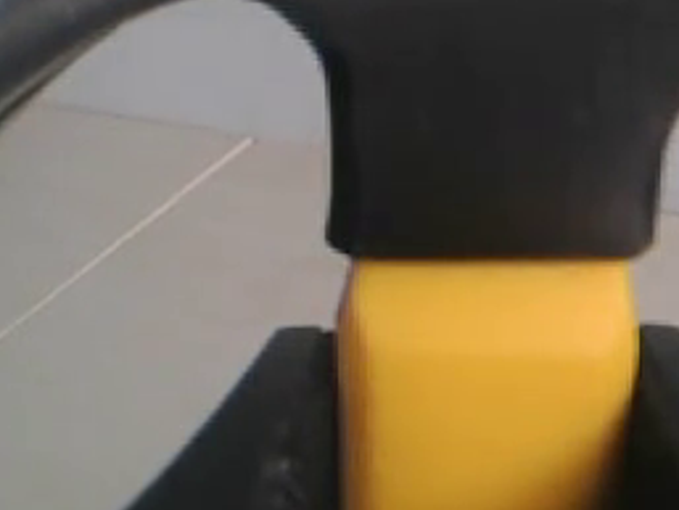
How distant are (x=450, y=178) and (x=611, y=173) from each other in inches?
0.51

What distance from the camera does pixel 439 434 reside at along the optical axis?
109 mm

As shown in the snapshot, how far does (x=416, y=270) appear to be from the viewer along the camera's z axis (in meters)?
0.108

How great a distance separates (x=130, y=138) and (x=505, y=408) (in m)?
0.780

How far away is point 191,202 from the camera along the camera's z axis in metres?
0.775

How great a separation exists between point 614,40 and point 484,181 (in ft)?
0.051

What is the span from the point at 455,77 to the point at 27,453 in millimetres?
567

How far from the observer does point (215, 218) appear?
754mm

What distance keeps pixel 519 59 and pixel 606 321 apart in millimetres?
23

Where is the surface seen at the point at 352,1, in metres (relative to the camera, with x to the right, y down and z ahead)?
(0.001, -0.019, 0.098)

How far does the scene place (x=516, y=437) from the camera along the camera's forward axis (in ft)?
0.353

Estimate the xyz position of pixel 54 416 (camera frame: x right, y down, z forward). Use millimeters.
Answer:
(-133, 73, 653)

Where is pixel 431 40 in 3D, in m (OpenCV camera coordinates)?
(0.007, -0.016, 0.098)

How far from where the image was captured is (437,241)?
0.107 meters

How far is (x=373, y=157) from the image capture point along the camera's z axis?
0.104 meters

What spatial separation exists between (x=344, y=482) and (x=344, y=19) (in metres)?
0.040

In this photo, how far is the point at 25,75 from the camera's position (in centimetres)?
10.3

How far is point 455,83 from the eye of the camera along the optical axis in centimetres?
10.0
